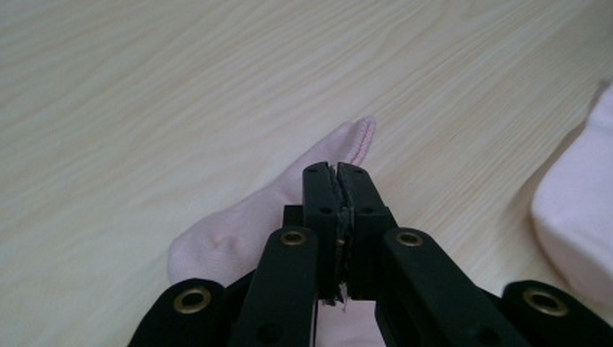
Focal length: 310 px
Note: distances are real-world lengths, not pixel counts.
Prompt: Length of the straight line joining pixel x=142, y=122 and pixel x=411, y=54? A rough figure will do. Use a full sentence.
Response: In the real scene, pixel x=142, y=122 and pixel x=411, y=54 are separated by 7 in, point to point.

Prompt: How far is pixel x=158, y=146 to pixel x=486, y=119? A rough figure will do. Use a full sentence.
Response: The actual distance between pixel x=158, y=146 and pixel x=486, y=119 is close to 8 in.

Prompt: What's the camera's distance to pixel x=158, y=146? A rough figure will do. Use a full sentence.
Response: The range from the camera to pixel x=158, y=146 is 7 in.

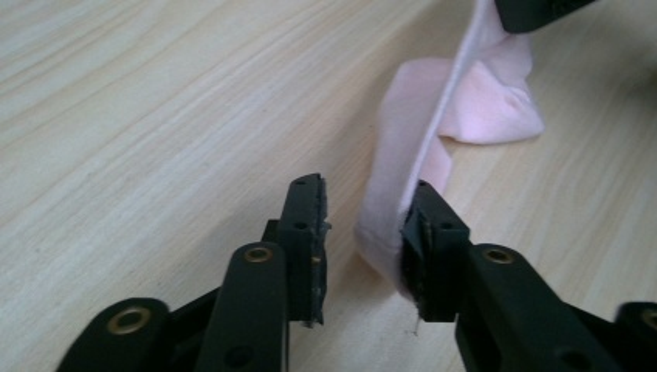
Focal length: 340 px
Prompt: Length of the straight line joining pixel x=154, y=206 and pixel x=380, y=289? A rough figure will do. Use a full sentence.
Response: In the real scene, pixel x=154, y=206 and pixel x=380, y=289 are separated by 3 in, point to point.

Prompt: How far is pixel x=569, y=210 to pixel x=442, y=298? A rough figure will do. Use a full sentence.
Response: The actual distance between pixel x=569, y=210 and pixel x=442, y=298 is close to 5 in.

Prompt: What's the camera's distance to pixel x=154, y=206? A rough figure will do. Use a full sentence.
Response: The range from the camera to pixel x=154, y=206 is 5 in.

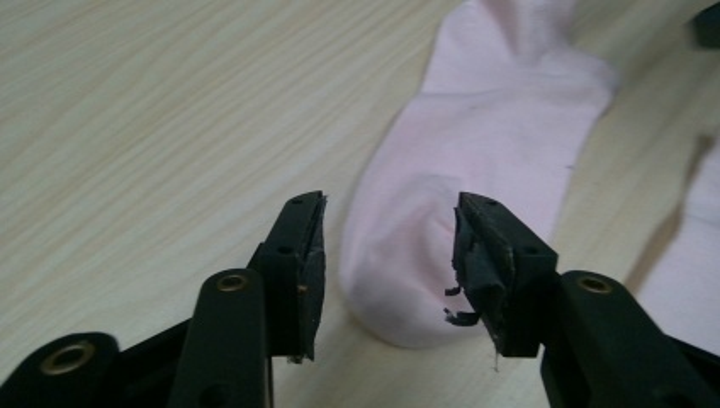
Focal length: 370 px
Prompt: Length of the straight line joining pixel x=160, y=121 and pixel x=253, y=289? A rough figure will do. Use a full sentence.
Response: In the real scene, pixel x=160, y=121 and pixel x=253, y=289 are separated by 5 in, point to point.

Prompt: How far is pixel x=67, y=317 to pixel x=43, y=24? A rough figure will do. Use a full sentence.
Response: The actual distance between pixel x=67, y=317 and pixel x=43, y=24 is close to 6 in.

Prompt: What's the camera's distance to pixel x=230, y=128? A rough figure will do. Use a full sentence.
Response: The range from the camera to pixel x=230, y=128 is 7 in.

